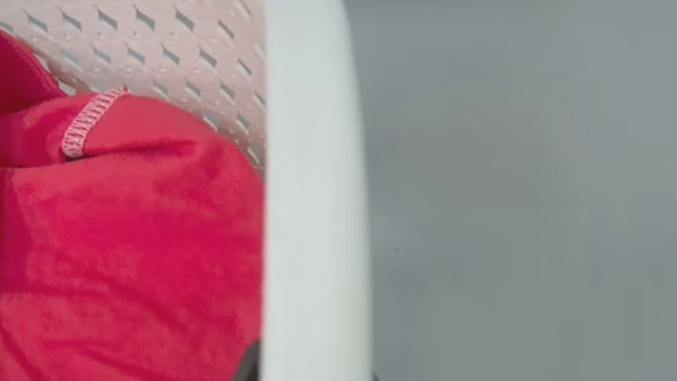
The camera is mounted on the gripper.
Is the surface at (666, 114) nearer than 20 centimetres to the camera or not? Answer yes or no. No
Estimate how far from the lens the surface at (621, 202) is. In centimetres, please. Roughly 42 centimetres
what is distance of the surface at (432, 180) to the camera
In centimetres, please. Roughly 44 centimetres
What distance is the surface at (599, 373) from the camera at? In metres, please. Roughly 0.38 metres
